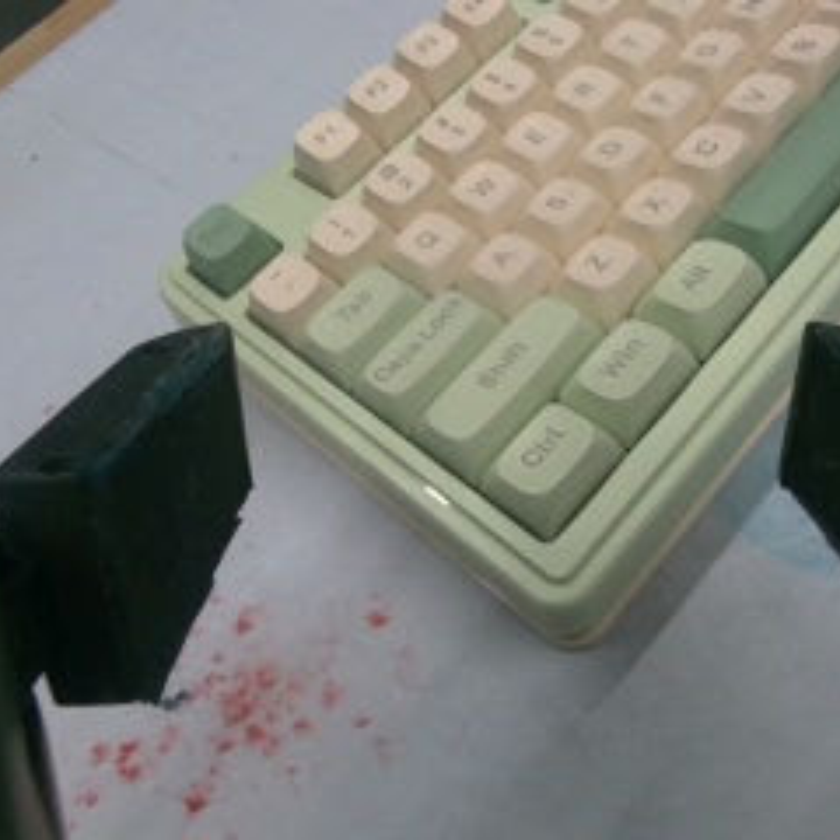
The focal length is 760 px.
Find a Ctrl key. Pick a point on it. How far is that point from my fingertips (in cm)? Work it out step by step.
Where the fingertips would meet: at (510, 387), depth: about 10.8 cm
Ctrl key: at (554, 463), depth: about 13.6 cm
Ahead = object depth - fingertip depth = 13.6 - 10.8 = 2.8 cm
Right of the fingertips: about 0.9 cm
Down from the fingertips: about 1.2 cm
Distance = sqrt(ahead^2 + right^2 + down^2) = sqrt(2.8^2 + 0.9^2 + 1.2^2) = 3.2 cm
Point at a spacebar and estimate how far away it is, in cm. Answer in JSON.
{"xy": [771, 215], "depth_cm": 15.2}
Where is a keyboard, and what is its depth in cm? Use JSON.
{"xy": [617, 183], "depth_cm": 16.8}
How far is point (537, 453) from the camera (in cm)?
13.8
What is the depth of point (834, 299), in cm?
15.1
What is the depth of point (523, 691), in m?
0.14
